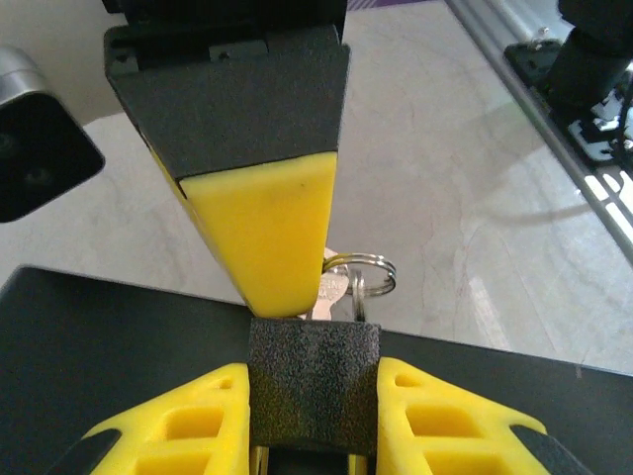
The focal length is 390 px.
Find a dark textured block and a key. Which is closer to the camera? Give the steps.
Dark textured block: at (314, 380), depth ≈ 8.4 cm
Key: at (333, 287), depth ≈ 10.5 cm
Comparison: 8.4 < 10.5
Closer to the camera: dark textured block
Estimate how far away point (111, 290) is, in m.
0.120
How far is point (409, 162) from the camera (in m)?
0.384
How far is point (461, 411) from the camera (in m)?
0.069
